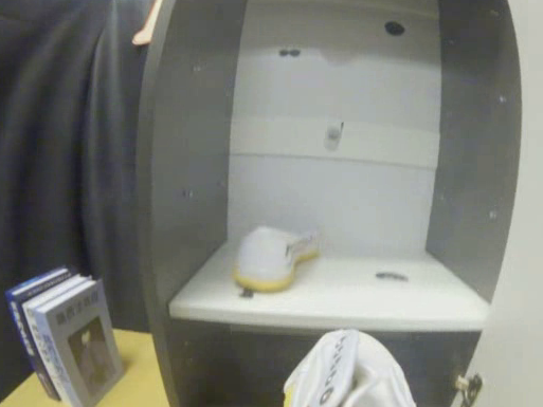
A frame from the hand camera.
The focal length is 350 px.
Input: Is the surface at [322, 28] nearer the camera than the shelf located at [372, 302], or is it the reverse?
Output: the shelf located at [372, 302]
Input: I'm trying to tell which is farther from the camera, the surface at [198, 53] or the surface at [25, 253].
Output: the surface at [25, 253]
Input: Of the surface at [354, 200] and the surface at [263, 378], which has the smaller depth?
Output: the surface at [263, 378]
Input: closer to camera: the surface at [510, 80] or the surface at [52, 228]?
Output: the surface at [510, 80]
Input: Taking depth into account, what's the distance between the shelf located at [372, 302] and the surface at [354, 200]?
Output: about 0.274 m
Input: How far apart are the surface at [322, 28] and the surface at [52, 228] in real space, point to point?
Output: about 0.777 m
